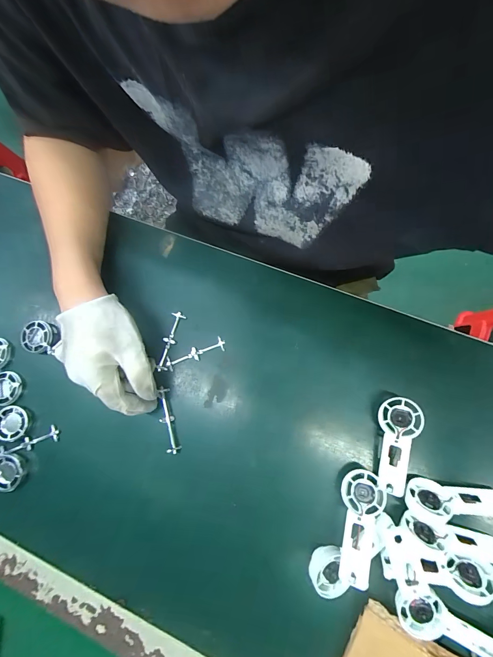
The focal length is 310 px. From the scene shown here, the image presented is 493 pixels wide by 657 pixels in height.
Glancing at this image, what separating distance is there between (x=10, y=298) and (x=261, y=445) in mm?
455

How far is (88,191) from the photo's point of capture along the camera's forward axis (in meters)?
0.37

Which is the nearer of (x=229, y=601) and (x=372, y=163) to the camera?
(x=372, y=163)

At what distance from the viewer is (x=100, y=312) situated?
30.9 centimetres

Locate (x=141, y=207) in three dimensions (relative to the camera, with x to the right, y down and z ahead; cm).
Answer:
(-39.3, -45.2, 117.2)

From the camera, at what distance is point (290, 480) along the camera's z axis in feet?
1.10

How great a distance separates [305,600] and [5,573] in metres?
0.33

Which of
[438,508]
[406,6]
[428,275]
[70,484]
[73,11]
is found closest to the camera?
[406,6]

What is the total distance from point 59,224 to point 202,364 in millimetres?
214

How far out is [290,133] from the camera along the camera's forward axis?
25.7cm

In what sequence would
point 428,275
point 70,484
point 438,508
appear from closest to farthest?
point 438,508 → point 70,484 → point 428,275

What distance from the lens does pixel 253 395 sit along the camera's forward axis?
353 mm

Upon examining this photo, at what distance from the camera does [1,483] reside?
0.36 m

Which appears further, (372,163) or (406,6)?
(372,163)

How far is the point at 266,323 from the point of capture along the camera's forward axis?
375 mm

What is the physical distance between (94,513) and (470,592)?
14.58 inches

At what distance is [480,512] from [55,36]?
542mm

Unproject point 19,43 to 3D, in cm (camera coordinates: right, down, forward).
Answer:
(-19.2, -24.2, 26.6)

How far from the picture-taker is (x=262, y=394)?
0.35 metres

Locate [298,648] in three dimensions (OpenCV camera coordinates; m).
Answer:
(0.050, 0.308, 0.302)

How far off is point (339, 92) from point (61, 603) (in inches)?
20.97

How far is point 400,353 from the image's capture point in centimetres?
35.7

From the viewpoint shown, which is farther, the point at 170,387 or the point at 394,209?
the point at 170,387
